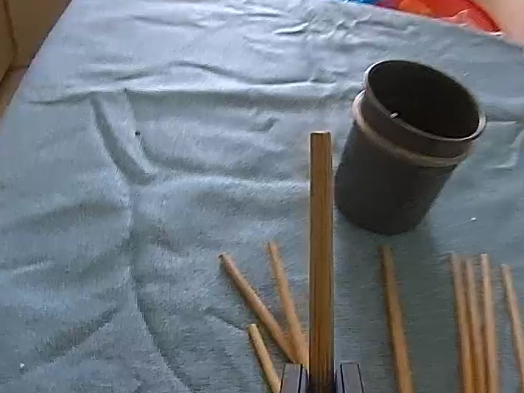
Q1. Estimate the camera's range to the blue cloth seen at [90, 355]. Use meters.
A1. 0.236m

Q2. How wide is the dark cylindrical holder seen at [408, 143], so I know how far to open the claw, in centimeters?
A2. 6.8cm

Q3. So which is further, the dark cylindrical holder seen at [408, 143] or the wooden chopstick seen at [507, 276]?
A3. the wooden chopstick

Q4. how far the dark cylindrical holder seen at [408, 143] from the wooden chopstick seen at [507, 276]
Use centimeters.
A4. 15.0cm

